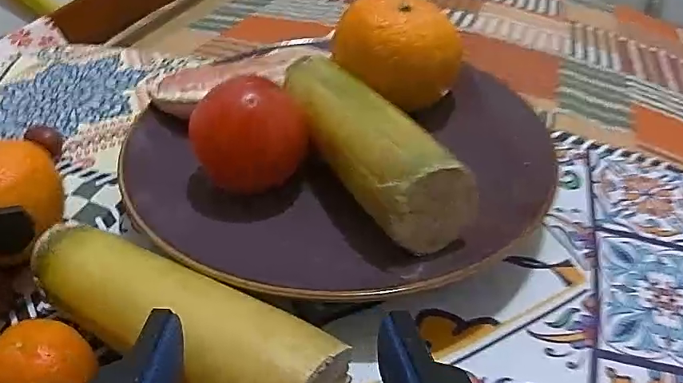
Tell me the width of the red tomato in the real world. 1.7 inches
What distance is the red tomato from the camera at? 7.2 inches
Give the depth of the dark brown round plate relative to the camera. 7.3 inches
